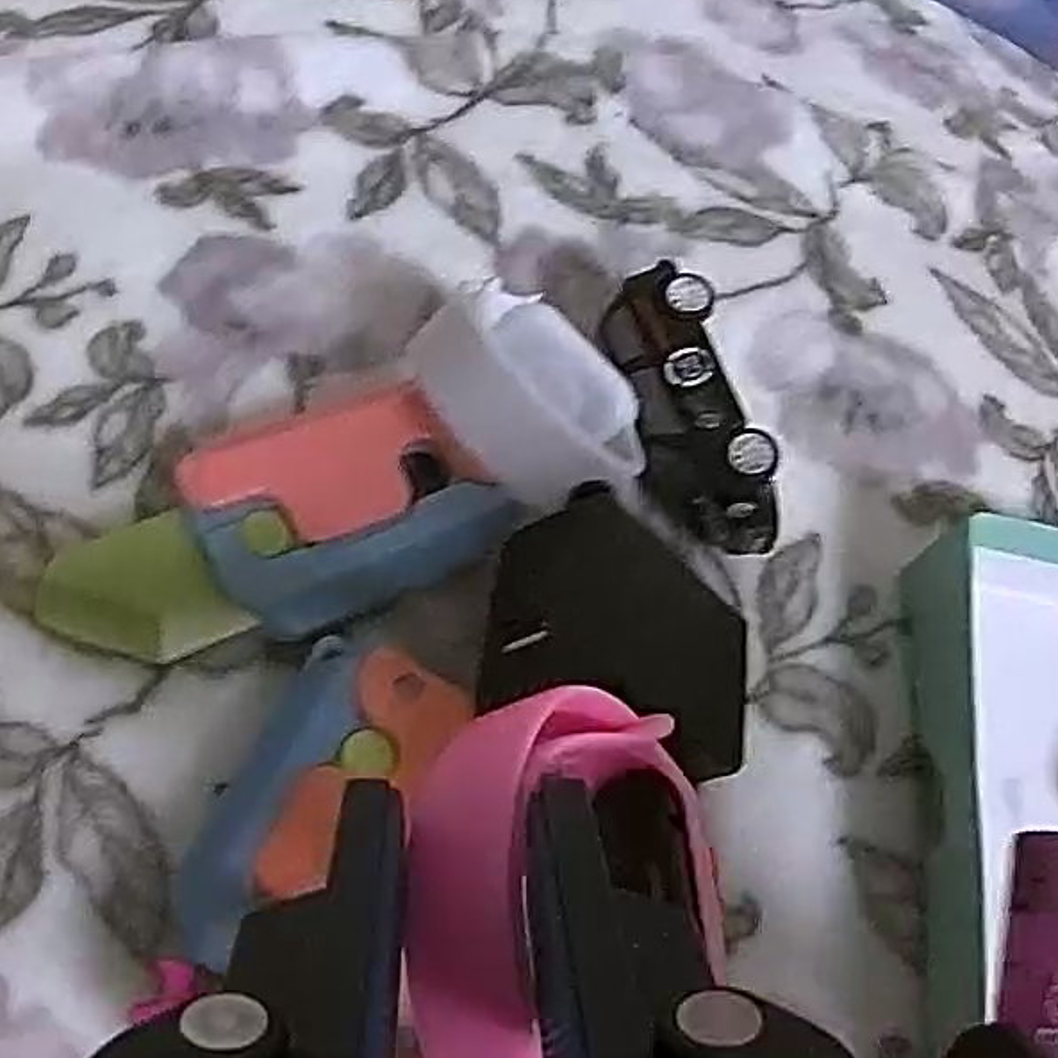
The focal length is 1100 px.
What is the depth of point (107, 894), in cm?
19.5
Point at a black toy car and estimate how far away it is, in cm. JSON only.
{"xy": [707, 461], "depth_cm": 24.0}
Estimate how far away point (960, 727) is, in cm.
22.7
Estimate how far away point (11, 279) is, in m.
0.250
